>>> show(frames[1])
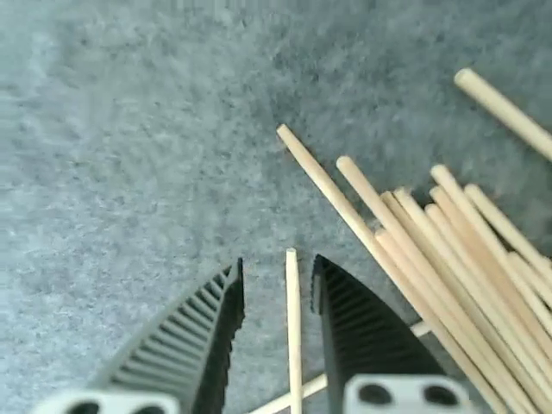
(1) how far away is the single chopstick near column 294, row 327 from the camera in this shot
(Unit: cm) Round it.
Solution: 18 cm
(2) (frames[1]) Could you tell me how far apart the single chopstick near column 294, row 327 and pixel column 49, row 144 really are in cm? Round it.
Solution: 13 cm
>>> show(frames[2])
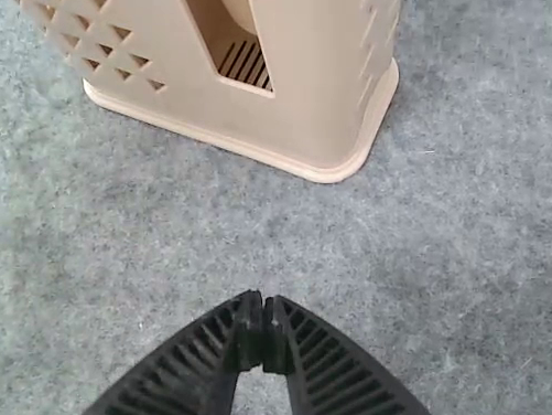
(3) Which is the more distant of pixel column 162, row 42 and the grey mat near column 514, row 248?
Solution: the grey mat near column 514, row 248
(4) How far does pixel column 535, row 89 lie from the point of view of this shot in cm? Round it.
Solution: 21 cm
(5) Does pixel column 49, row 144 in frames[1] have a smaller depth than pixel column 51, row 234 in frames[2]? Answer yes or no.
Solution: yes
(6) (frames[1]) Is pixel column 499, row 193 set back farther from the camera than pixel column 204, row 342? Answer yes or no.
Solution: yes
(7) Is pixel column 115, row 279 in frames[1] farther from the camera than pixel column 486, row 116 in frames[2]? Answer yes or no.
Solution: no
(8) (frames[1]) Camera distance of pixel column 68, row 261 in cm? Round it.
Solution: 17 cm
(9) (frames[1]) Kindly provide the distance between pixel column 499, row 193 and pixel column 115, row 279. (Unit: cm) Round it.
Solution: 16 cm
